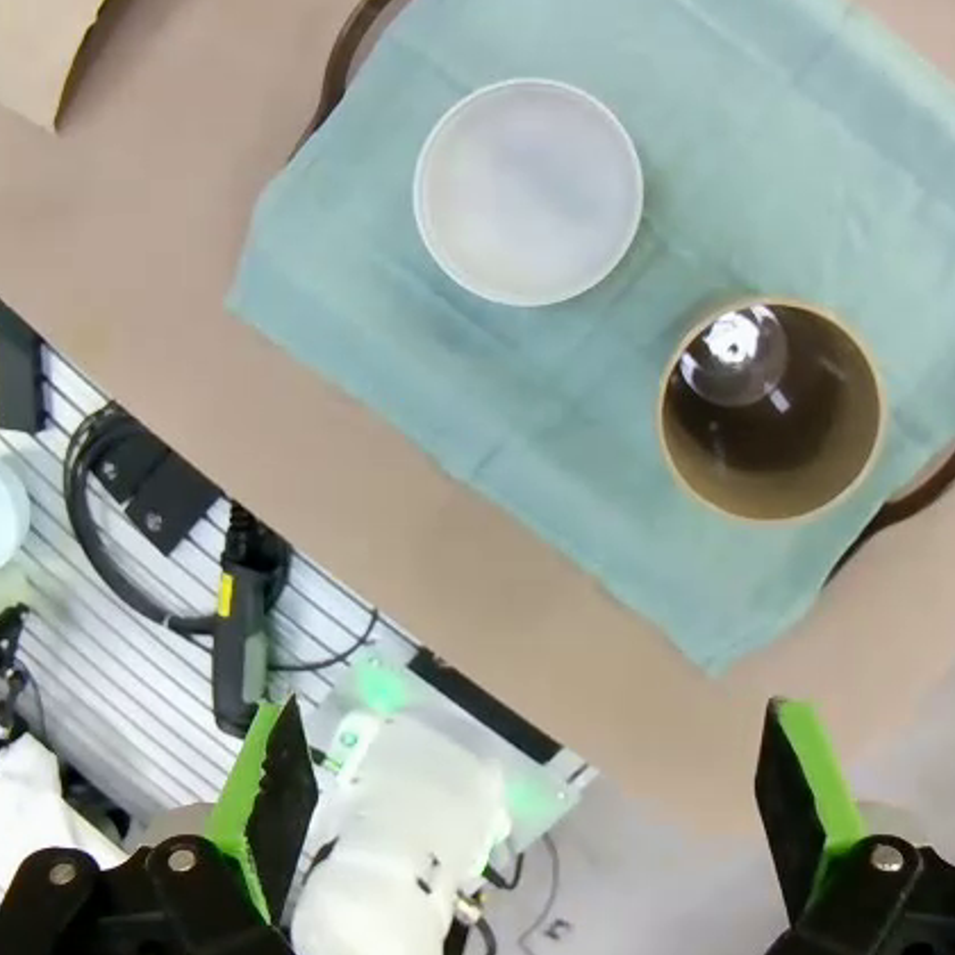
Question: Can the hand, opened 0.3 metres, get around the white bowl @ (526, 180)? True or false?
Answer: True

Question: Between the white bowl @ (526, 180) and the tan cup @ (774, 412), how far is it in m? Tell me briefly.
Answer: Somewhere around 0.181 metres.

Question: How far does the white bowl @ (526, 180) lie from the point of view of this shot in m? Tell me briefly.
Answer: Close to 0.418 metres.

